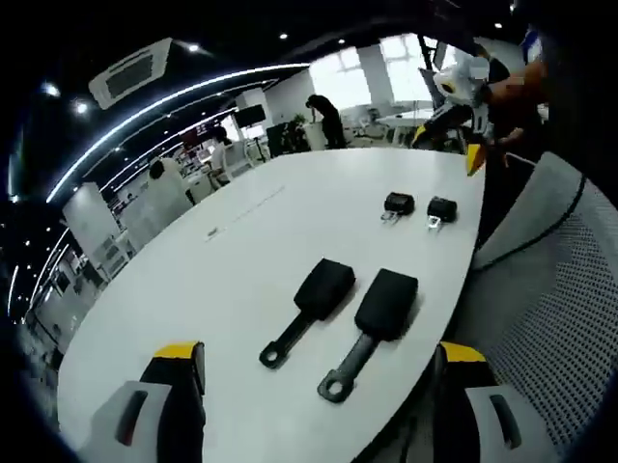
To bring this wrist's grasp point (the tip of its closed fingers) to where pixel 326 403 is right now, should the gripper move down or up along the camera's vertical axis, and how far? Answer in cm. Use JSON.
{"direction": "down", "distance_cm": 9.8}

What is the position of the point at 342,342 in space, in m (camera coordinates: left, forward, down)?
(-0.028, 0.211, 0.110)

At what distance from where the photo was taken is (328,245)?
1.144 ft

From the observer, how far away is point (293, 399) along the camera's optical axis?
0.16m

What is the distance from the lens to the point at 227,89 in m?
3.44

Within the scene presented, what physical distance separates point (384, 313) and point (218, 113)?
6.34 metres

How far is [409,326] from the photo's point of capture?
0.21 metres

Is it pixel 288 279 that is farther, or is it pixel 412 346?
pixel 288 279

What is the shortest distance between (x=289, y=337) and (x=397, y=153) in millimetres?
801

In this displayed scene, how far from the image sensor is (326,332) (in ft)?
0.74

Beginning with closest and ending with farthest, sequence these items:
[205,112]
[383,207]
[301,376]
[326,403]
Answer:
[326,403], [301,376], [383,207], [205,112]

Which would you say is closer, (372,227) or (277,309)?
(277,309)

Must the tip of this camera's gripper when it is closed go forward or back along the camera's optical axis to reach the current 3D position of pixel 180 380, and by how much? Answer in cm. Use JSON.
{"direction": "back", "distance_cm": 6.1}

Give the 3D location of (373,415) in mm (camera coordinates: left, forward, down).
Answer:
(-53, 139, 162)

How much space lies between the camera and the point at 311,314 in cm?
23.9

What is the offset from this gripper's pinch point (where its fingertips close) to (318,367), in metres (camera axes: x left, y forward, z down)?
(0.003, 0.076, 0.072)

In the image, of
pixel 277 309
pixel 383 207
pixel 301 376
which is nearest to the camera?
pixel 301 376

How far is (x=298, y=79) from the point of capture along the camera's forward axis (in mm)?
3797

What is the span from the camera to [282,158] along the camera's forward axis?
927 mm

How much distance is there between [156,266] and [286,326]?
0.39 meters

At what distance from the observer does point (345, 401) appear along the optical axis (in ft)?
0.51

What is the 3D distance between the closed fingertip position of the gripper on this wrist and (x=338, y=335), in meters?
0.12

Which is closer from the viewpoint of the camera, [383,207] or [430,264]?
[430,264]

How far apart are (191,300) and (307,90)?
524.0cm

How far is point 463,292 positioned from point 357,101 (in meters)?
4.54

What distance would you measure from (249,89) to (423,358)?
604.1 centimetres

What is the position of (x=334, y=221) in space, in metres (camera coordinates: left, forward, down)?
(-0.034, 0.405, -0.047)
